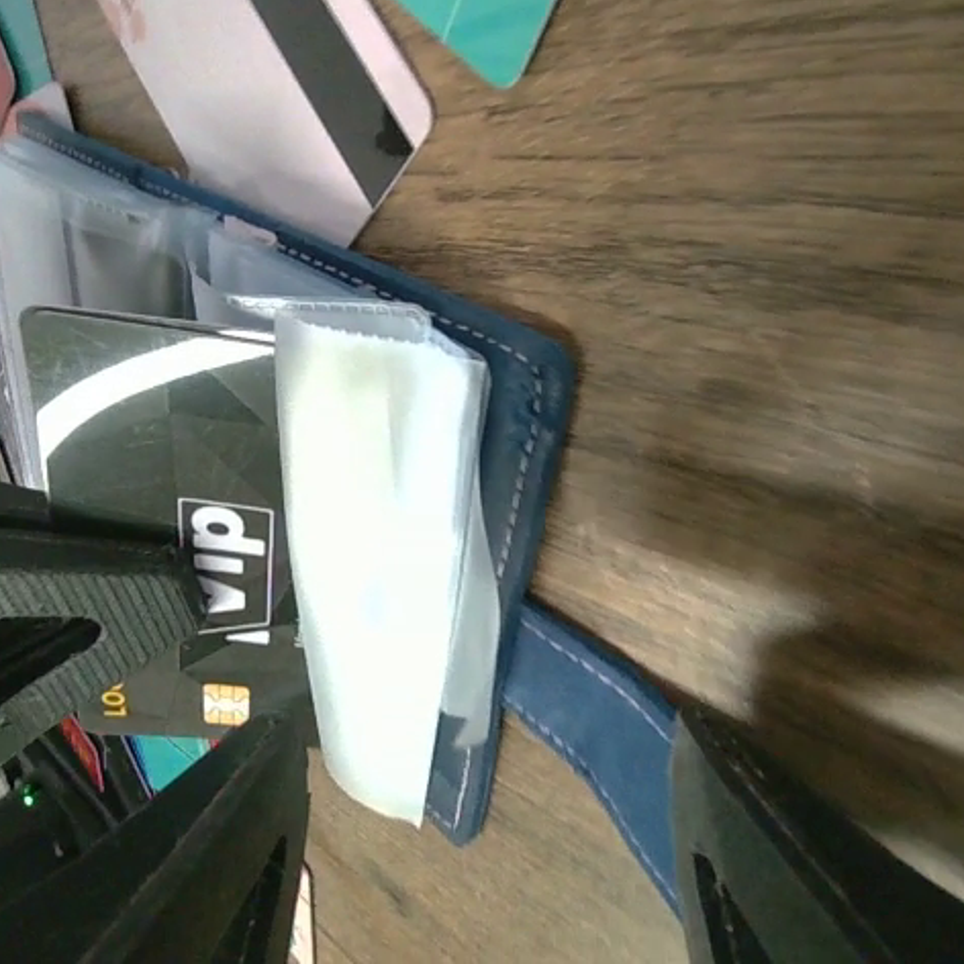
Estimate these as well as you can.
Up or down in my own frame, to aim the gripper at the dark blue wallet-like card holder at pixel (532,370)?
Up.
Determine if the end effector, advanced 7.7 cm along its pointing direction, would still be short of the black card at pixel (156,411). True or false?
False.
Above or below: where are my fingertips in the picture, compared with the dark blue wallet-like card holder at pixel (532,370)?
Below.
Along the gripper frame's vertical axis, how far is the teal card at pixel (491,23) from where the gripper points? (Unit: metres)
0.080 m up.
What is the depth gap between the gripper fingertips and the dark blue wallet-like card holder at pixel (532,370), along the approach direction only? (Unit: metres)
~0.025 m.
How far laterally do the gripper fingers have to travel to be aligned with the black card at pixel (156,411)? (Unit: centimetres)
4.8 cm left.
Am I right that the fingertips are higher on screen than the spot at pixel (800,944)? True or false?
True.
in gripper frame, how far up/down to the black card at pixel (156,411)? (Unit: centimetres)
3.1 cm up.
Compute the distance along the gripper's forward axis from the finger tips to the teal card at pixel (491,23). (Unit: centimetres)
~3.1 cm.
